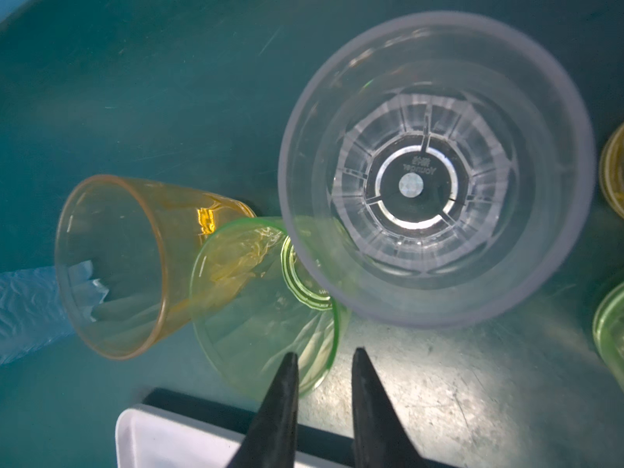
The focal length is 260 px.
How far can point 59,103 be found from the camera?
287mm

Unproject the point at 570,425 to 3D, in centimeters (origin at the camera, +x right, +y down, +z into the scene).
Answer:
(13.3, 9.2, 13.8)

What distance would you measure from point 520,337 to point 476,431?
0.059 m

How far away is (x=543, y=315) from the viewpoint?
0.448 feet

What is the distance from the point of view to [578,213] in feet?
0.199

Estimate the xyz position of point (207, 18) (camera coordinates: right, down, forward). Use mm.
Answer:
(-83, -160, 200)

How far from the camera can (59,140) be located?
29.3 centimetres

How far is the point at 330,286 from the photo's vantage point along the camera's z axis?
3.36 inches

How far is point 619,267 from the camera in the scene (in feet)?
0.402

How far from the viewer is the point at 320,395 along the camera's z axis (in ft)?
0.639

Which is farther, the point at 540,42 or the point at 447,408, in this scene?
the point at 447,408

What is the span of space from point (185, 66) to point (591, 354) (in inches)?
12.53

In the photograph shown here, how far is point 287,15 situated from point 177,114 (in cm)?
11.8

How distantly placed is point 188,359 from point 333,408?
0.136m

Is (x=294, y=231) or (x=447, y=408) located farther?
(x=447, y=408)

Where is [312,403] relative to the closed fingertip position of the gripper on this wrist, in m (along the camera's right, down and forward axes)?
(-0.001, 0.069, 0.100)

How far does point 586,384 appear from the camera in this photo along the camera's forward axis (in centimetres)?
13.3

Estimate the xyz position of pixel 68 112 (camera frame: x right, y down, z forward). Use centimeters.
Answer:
(-26.3, -12.4, 28.2)

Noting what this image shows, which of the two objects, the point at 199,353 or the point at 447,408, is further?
the point at 199,353

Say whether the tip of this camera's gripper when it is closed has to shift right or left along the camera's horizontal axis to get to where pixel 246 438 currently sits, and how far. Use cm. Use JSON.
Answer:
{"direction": "left", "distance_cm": 1.7}

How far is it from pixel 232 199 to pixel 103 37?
0.720 ft

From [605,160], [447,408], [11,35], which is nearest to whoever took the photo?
[605,160]

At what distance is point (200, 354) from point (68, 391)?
0.732 feet

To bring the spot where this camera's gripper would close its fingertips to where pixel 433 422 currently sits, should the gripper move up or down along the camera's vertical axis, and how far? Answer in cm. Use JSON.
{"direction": "down", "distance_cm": 6.3}

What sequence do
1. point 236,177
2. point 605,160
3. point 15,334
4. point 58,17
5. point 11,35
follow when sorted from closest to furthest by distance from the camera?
1. point 605,160
2. point 236,177
3. point 15,334
4. point 58,17
5. point 11,35

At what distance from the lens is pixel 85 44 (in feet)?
0.858

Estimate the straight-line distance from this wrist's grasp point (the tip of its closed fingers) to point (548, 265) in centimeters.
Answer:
7.5
